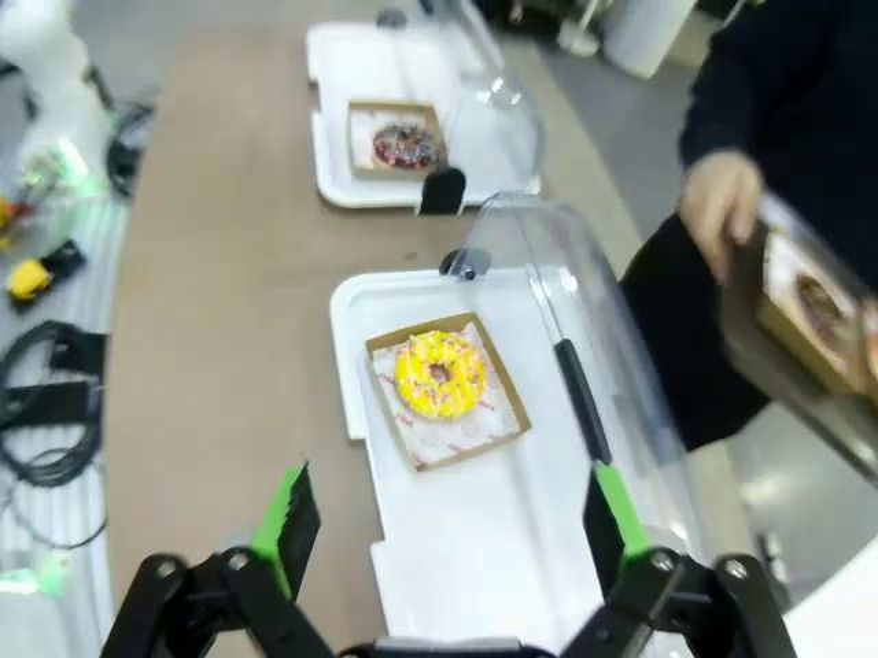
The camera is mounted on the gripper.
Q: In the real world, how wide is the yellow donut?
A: 3.6 in
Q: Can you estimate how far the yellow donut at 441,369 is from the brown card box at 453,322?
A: 2.3 in
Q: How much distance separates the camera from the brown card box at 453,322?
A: 20.9 in
